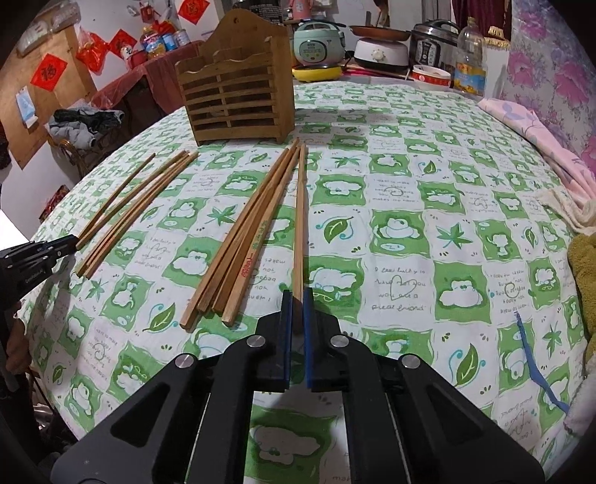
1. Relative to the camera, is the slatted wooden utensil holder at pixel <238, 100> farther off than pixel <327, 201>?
Yes.
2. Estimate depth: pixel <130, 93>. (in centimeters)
Approximately 120.3 cm.
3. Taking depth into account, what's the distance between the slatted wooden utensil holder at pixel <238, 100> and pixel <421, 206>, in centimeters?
Approximately 24.1 cm.
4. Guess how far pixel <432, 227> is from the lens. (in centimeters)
Approximately 15.4 cm.
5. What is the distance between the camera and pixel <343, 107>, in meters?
Approximately 0.348 m.
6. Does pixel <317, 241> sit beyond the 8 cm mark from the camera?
Yes.
